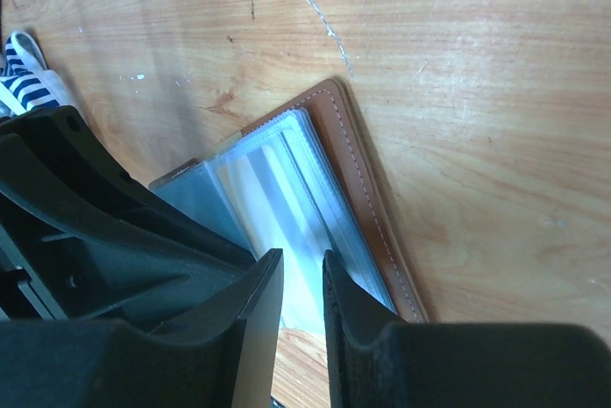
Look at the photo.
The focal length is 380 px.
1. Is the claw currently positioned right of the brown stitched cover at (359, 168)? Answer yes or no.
No.
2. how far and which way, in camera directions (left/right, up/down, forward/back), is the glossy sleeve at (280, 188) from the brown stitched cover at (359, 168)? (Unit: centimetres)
3.0 centimetres to the left; 0.6 centimetres down; 2.3 centimetres forward.
